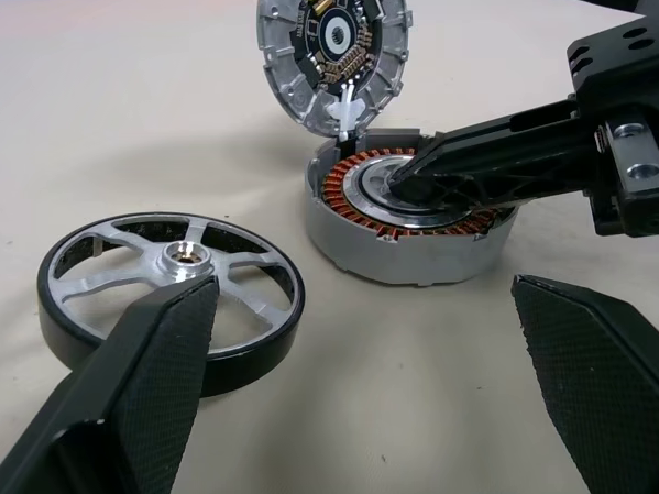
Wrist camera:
Question: So how far away from us is the spot at pixel (x=599, y=204) in this picture? In cm, please.
Answer: Its depth is about 15.2 cm.

Question: Seen from the camera, which is farther off, the spot at pixel (x=322, y=131) or the spot at pixel (x=76, y=376)?
Answer: It would be the spot at pixel (x=322, y=131).

Question: which of the spot at pixel (x=386, y=483) and the spot at pixel (x=308, y=350) does the camera see from farther away
Answer: The spot at pixel (x=308, y=350) is farther.

